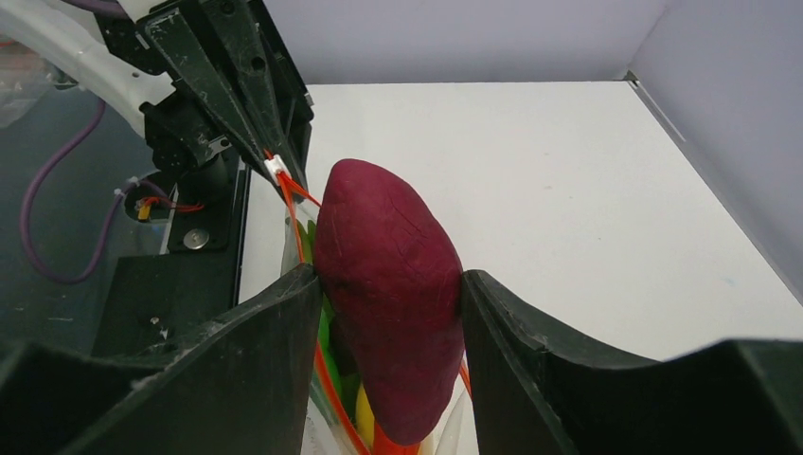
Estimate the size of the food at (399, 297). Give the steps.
Actual size ≈ 10.2 cm
Edges: (343, 160), (445, 407)
Size in pixels = √((445 - 343)² + (407 - 160)²) = 267 px
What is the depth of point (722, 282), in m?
0.53
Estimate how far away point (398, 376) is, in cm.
14.3
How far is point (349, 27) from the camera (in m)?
0.69
